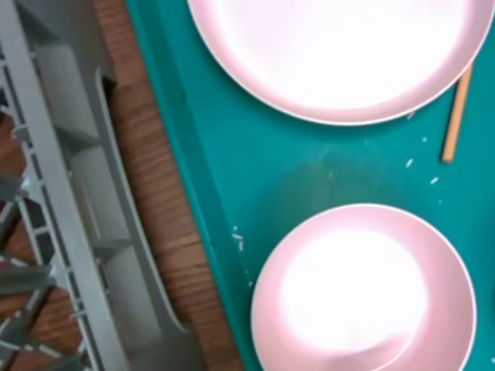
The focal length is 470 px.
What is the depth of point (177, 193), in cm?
28.7
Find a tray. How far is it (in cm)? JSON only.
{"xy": [271, 167], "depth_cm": 28.9}
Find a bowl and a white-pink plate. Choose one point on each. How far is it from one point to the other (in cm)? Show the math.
Bowl: at (364, 304), depth ~ 29.1 cm
White-pink plate: at (344, 61), depth ~ 28.9 cm
Difference across the image ~ 15.1 cm
Depth difference = 29.1 - 28.9 = 0.2 cm
Distance = sqrt(difference across the image**2 + depth difference**2) = sqrt(15.1**2 + 0.2**2) = 15.1 cm
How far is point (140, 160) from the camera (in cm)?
28.5
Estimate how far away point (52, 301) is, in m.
0.28
